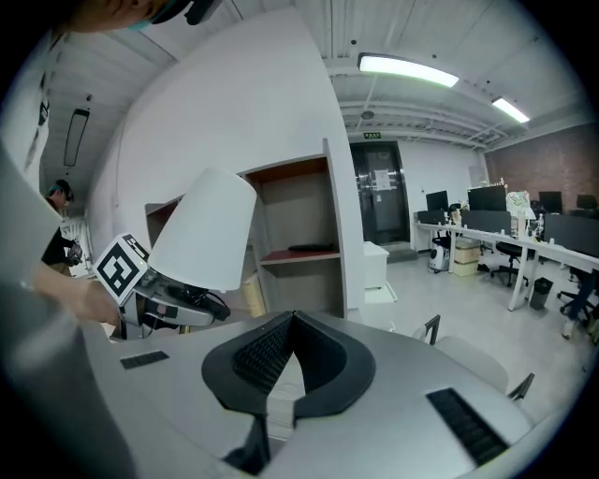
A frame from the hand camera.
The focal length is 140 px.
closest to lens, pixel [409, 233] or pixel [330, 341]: pixel [330, 341]
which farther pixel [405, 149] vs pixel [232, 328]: pixel [405, 149]
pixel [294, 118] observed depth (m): 0.467
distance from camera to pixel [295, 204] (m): 0.521
